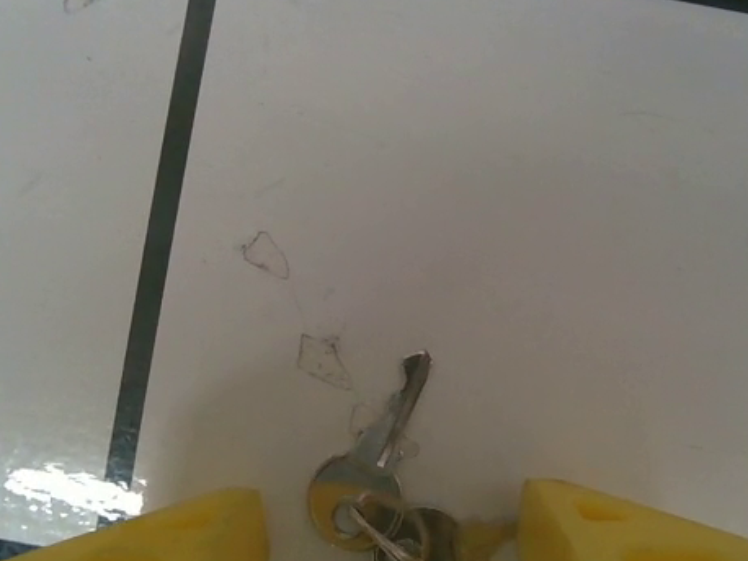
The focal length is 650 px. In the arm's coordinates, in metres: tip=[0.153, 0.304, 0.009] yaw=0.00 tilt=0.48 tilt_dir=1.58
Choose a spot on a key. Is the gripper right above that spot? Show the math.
Key: pixel (361, 472)
Where the gripper would land: (391, 513)
Gap right in the image ≈ -0.005 m
Gap up in the image ≈ 0.006 m
Image right, in the arm's axes = (cos(yaw), sin(yaw)) = (cos(0.00), sin(0.00)) = (1.000, 0.000)
Image up, in the arm's axes = (-sin(yaw), cos(yaw)) = (0.000, 1.000)
Move = gap right × image right + gap up × image up = -0.005 × (1.000, 0.000) + 0.006 × (0.000, 1.000) = (-0.005, 0.006) m
New position = tip + move = (0.153, 0.304) + (-0.005, 0.006) = (0.148, 0.310) m
Distance to move = √((-0.005)² + 0.006²) = 0.008 m
Lined up (within 0.02 m)? 0.008 < 0.02, so yes
